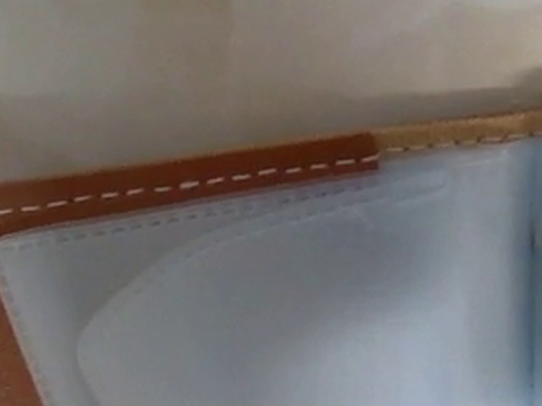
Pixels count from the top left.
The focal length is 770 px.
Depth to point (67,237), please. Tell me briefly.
Roughly 3.9 inches.

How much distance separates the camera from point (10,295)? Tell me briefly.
Point (10,295) sits about 4.0 inches away.

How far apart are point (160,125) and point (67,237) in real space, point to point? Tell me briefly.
They're about 0.7 inches apart.

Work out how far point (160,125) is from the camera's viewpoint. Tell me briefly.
The camera is 3.8 inches from point (160,125).

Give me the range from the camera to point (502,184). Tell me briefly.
Depth: 3.6 inches.

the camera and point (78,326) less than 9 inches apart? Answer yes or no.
Yes.

